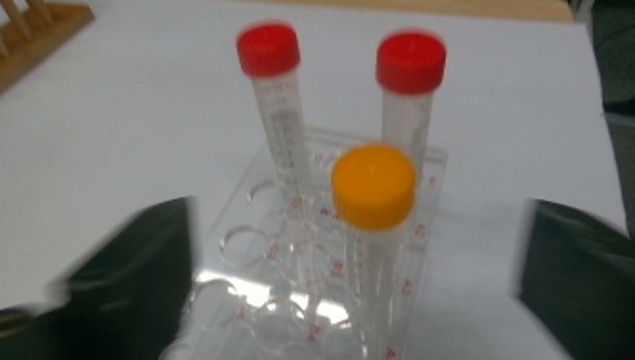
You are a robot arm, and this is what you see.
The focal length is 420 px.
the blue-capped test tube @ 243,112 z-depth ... blue-capped test tube not found
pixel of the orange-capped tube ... 373,228
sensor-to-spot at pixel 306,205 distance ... 185 millimeters
